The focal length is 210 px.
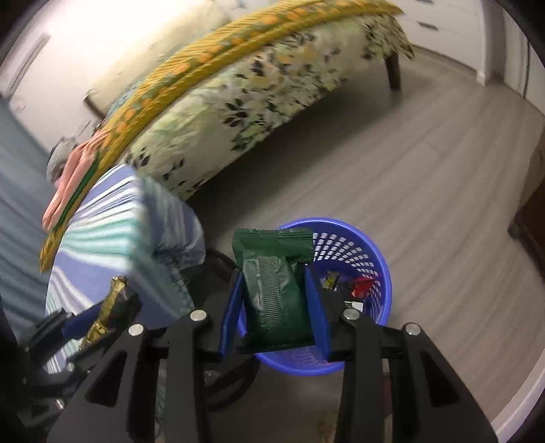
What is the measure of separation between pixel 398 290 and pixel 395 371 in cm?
49.5

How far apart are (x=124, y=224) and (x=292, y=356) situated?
0.331 meters

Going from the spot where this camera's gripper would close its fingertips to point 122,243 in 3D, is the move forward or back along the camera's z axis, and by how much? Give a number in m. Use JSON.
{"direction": "forward", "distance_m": 0.068}

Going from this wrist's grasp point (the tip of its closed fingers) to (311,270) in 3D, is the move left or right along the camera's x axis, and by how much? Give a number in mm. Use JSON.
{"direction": "right", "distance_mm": 21}

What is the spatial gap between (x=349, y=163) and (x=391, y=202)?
209mm

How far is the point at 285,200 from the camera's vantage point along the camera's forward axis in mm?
714

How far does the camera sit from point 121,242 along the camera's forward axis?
0.655ft

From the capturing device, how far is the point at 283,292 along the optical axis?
0.112 meters

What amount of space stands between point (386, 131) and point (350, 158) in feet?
0.697

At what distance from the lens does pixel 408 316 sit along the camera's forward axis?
41.1cm

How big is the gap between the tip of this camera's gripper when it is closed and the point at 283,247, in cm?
2.3

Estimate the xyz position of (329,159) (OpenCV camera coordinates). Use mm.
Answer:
(210, -239, 718)

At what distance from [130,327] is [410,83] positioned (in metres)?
1.311

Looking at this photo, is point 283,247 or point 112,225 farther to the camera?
point 112,225

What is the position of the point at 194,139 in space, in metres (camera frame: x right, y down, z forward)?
(-0.209, -0.231, 0.505)

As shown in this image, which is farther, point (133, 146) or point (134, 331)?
point (133, 146)

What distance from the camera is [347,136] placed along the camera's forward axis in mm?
735

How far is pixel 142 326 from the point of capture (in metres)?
0.064

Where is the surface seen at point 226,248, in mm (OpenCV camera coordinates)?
(-162, 82, 723)

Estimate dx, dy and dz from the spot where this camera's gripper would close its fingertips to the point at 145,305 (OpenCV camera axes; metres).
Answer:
(-0.144, 0.054, 0.064)

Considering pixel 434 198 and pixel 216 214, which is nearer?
pixel 434 198

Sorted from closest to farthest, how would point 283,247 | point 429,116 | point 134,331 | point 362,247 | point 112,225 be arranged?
point 134,331 < point 283,247 < point 112,225 < point 362,247 < point 429,116

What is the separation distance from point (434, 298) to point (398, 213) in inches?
10.58

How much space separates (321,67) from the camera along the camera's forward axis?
50.5cm

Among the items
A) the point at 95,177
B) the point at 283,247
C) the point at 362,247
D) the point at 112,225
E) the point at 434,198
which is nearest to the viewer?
the point at 283,247

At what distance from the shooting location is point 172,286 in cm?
29.4

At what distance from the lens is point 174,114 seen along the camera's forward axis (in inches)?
17.87
